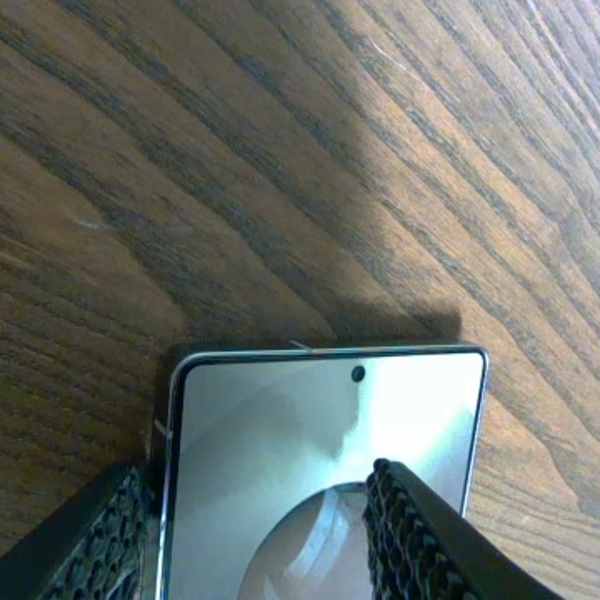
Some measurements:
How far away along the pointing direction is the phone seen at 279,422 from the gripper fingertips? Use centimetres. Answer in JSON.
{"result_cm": 1}
